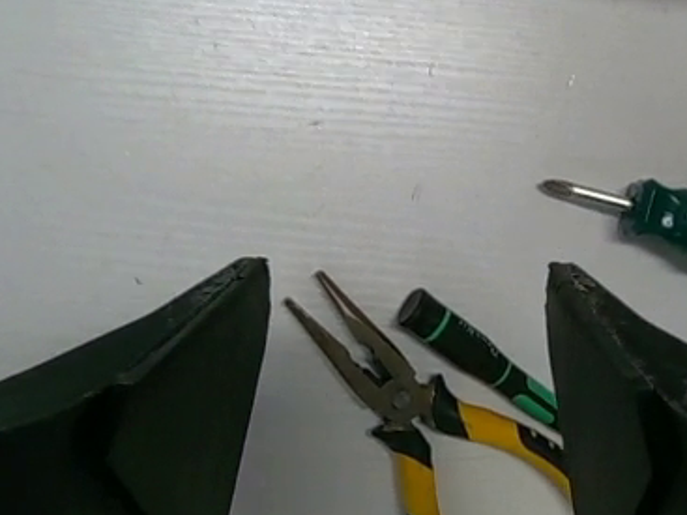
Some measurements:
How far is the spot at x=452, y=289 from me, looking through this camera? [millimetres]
304 millimetres
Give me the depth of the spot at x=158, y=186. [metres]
0.29 metres
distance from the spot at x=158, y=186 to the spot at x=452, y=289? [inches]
5 inches
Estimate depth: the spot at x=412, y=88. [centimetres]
29 centimetres
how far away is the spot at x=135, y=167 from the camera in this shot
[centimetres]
29 centimetres
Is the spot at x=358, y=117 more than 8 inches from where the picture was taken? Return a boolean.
true
